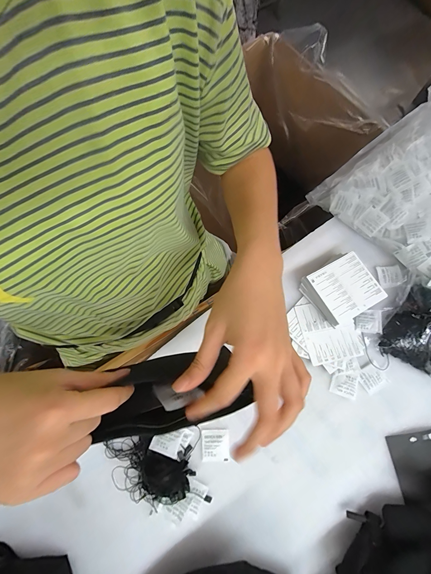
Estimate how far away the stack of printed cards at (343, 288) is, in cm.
43.7
